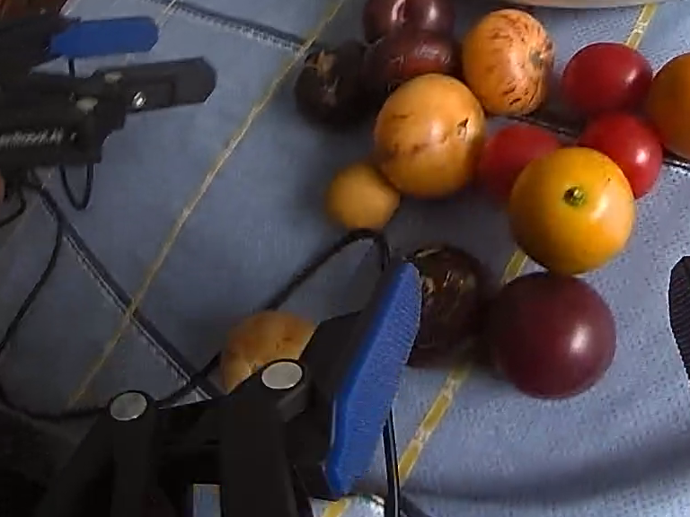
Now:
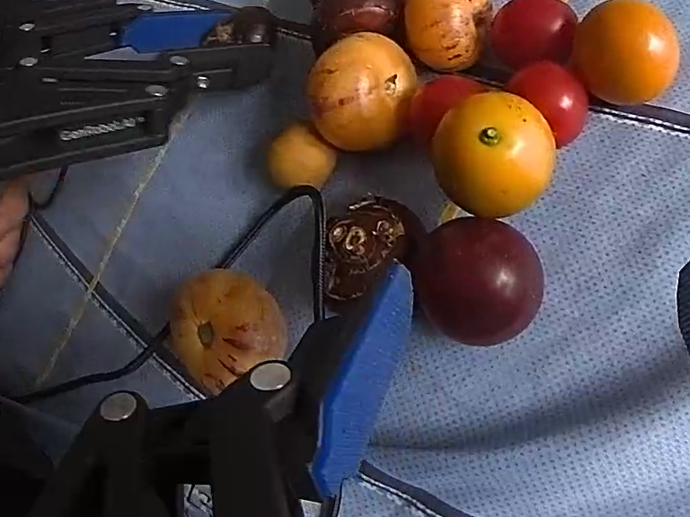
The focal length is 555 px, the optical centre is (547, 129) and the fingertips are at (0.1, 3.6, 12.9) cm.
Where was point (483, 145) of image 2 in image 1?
[568, 205]
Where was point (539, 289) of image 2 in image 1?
[611, 346]
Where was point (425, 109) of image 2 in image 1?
[497, 158]
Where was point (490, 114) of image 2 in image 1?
[573, 172]
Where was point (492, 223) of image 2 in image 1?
[567, 280]
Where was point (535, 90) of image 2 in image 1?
[612, 144]
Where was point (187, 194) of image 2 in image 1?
[237, 227]
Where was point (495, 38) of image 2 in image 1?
[567, 86]
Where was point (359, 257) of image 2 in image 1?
[428, 307]
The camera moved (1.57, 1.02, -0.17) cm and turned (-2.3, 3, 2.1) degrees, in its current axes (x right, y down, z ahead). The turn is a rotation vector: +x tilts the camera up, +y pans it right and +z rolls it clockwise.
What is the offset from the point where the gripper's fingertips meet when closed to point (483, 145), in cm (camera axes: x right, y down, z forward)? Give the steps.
In image 1: (568, 205)
Lens distortion: small
Corrected for the turn = (568, 205) rotated by (2.3, -3, -2.1) degrees = (541, 182)
Disparity in x = 541 - 483 = 58 px
Pixels from centre = 541 - 547 = -6 px
Depth = (focal length * move right - pixels from centre * move ahead) / disparity = (555 * 1.57 - (-6) * (-0.17)) / 58 = (871.35 - 1.02) / 58 = 870.33 / 58 = 15.0 cm
Right of the camera = (x - centre x) * depth / focal length = (483 - 547) * 15.0 / 555 = -1.7 cm
Down from the camera = (y - centre y) * depth / focal length = (145 - 129) * 15.0 / 555 = 0.4 cm
Offset = (right, down, depth) - fingertips = (-1.7, 0.4, 15.0) - (0.1, 3.6, 12.9) = (-1.8, -3.2, 2.1) cm
Between the fingers? no
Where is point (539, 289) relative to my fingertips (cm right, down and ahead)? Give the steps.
In image 1: (611, 346)
Lens distortion: too large to triangulate
Depth ~ 15.9 cm
Right of the camera = (x - centre x) * depth / focal length = (539 - 547) * 15.9 / 555 = -0.2 cm
Down from the camera = (y - centre y) * depth / focal length = (289 - 129) * 15.9 / 555 = 4.6 cm
Offset = (right, down, depth) - fingertips = (-0.2, 4.6, 15.9) - (0.1, 3.6, 12.9) = (-0.3, 1.0, 3.0) cm
Between the fingers? no
